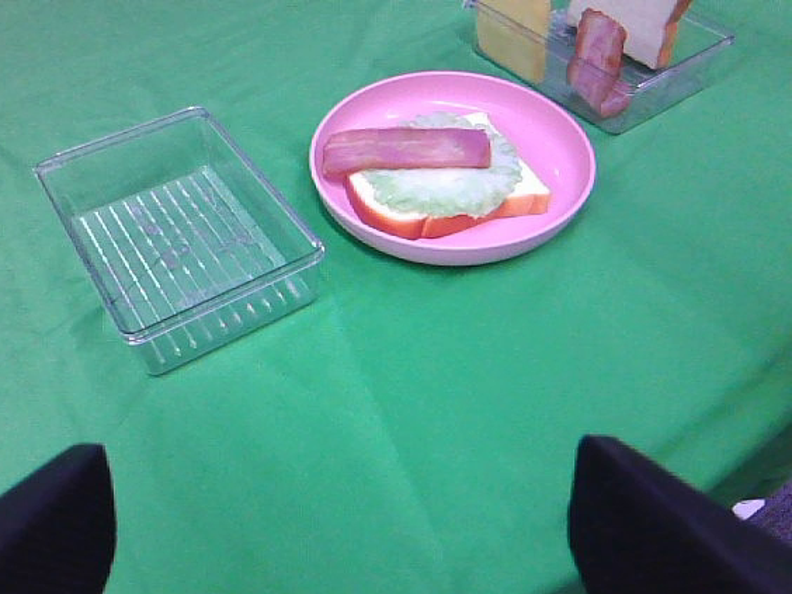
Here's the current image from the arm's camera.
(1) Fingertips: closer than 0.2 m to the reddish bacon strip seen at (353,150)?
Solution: no
